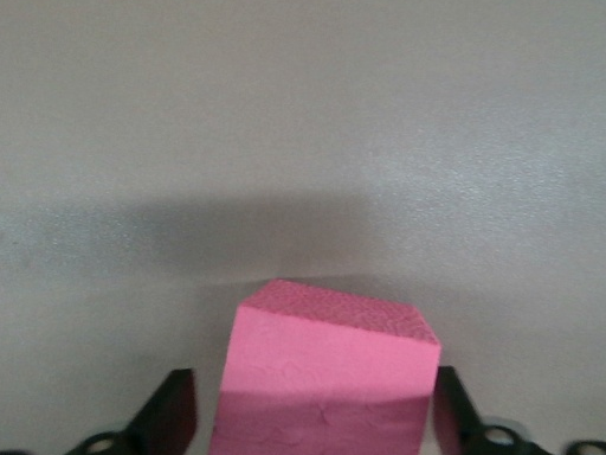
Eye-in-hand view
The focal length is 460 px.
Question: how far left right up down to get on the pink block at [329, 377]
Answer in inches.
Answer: Right 0.3in, up 0.7in.

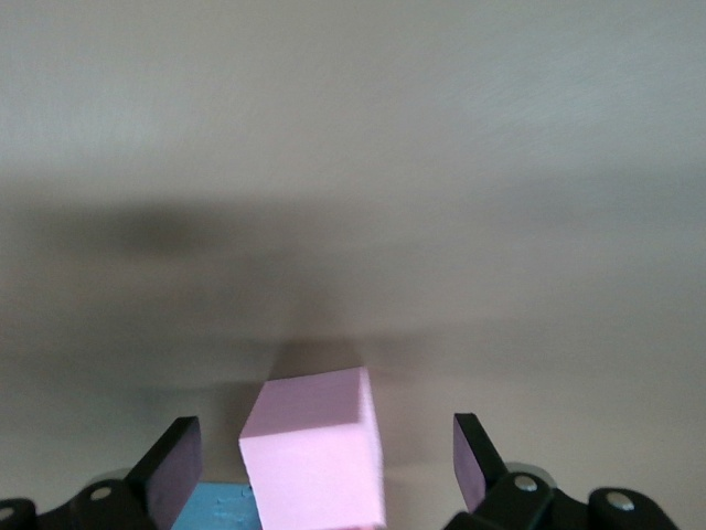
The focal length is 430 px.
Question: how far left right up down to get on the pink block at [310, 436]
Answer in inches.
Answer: Left 0.4in, down 0.8in.

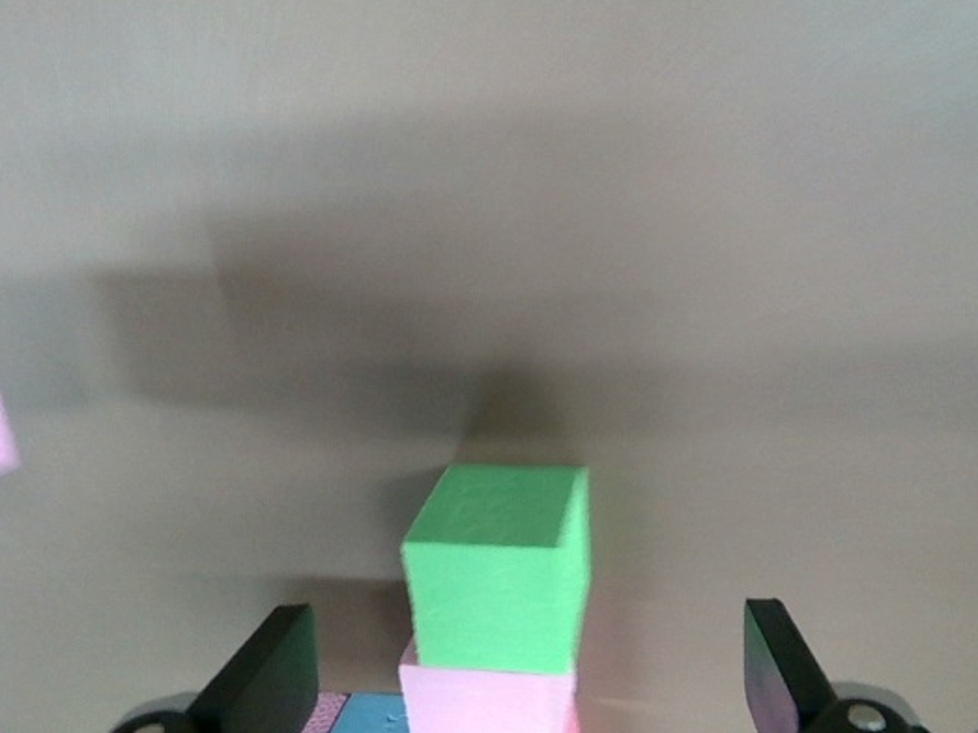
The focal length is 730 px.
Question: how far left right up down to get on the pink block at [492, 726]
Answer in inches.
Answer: Left 0.9in, down 4.2in.

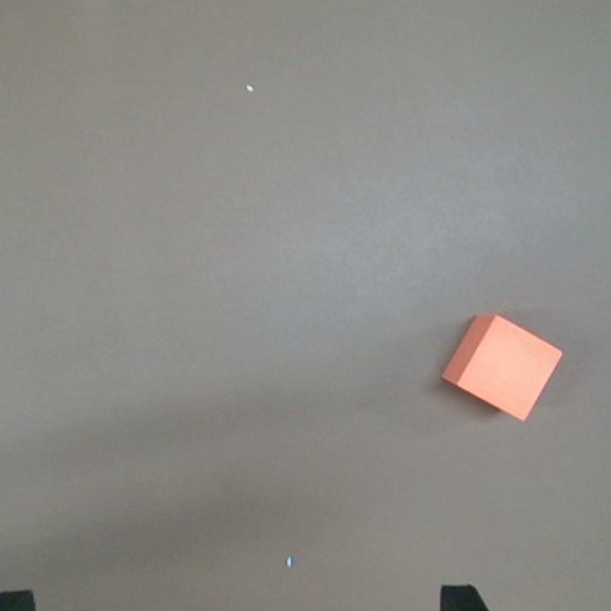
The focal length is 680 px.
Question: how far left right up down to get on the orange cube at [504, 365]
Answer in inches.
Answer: Right 7.2in, up 0.3in.

